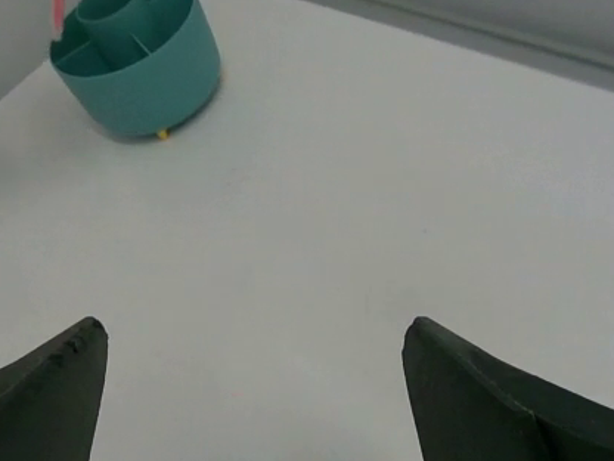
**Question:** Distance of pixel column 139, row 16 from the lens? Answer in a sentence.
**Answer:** The z-distance from the camera to pixel column 139, row 16 is 19.8in.

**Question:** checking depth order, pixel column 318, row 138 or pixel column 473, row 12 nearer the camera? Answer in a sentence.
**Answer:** Between pixel column 318, row 138 and pixel column 473, row 12, the lens is nearest to pixel column 318, row 138.

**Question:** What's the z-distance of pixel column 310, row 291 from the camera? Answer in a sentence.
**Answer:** The picture puts pixel column 310, row 291 at a depth of 16.9in.

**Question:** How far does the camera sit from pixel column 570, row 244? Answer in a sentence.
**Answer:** Seen from the camera, pixel column 570, row 244 lies at a depth of 16.0in.

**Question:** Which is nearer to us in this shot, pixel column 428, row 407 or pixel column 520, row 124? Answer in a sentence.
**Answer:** Looking at pixel column 428, row 407 and pixel column 520, row 124, what sits nearer the lens is pixel column 428, row 407.

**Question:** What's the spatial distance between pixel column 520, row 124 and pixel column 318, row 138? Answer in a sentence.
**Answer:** The distance separating pixel column 520, row 124 and pixel column 318, row 138 is roughly 6.5in.

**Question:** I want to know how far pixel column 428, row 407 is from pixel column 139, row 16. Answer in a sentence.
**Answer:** The real-world distance between pixel column 428, row 407 and pixel column 139, row 16 is approximately 18.6in.

